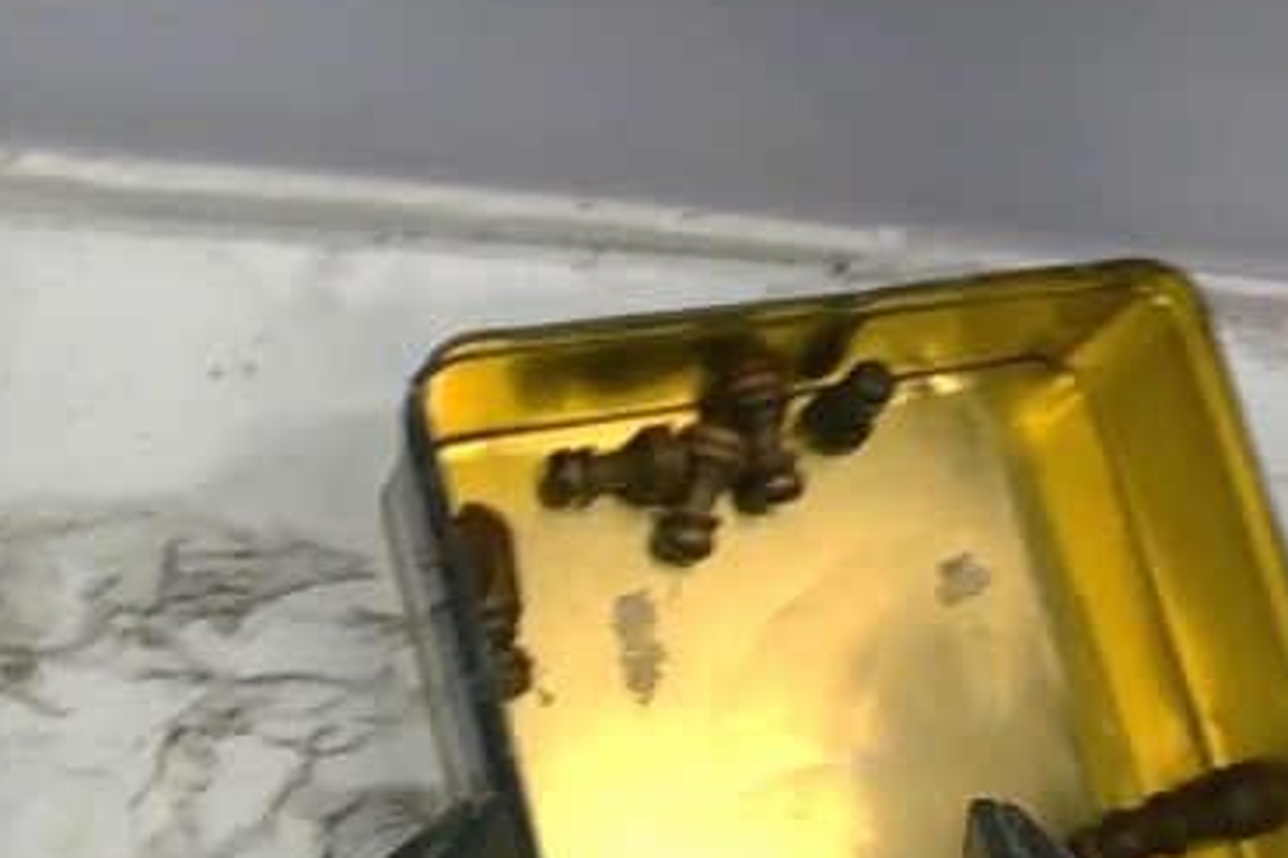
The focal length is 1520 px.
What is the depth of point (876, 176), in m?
0.354
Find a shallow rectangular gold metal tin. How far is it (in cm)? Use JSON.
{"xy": [1006, 625], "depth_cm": 34.9}
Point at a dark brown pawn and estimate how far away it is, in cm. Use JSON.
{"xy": [841, 414], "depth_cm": 33.7}
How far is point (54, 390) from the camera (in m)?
0.293
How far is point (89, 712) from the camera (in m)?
0.280
